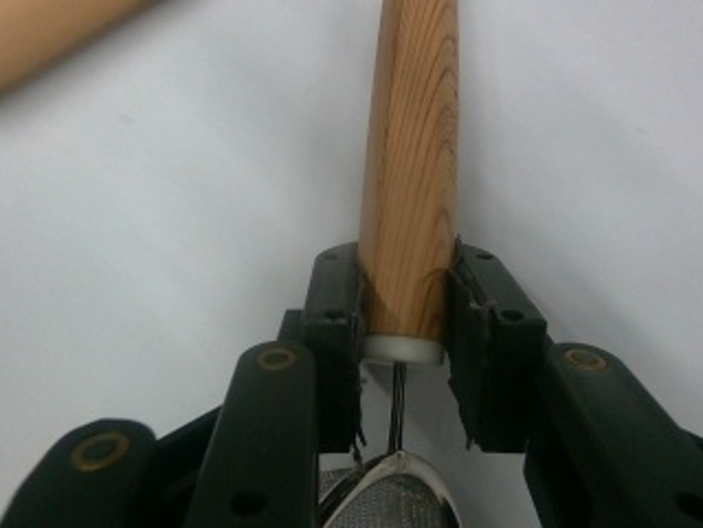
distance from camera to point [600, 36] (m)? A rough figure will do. 0.13 m
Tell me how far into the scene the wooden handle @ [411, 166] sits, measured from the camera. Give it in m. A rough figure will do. 0.09 m
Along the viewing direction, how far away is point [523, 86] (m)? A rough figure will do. 0.13 m
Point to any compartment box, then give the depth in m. I can't see the compartment box here.
